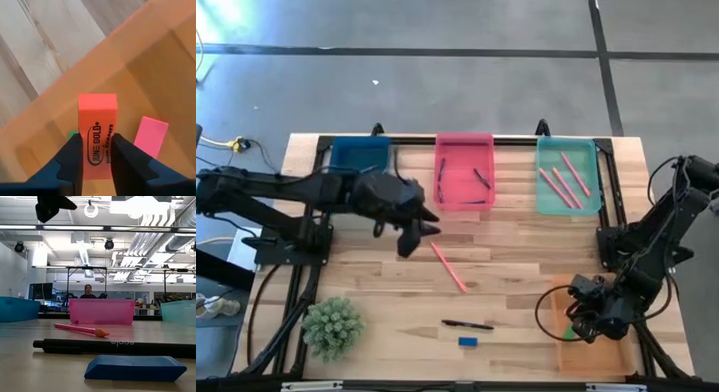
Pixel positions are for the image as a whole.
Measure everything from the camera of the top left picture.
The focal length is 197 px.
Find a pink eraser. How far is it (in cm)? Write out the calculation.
Pixel: (150, 137)
Edges: (138, 132), (163, 141)
Span in pixels = √((163 − 138)² + (141 − 132)²) = 27 px
Physical span ≈ 2.0 cm
Distance from the camera = focal length × physical span / span in pixels = 197 × 2.0 / 27 = 14.6 cm
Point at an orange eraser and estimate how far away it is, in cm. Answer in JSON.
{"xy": [98, 134], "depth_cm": 9.3}
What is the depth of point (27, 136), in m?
0.215
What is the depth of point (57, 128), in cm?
19.9
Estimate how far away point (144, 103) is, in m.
0.164
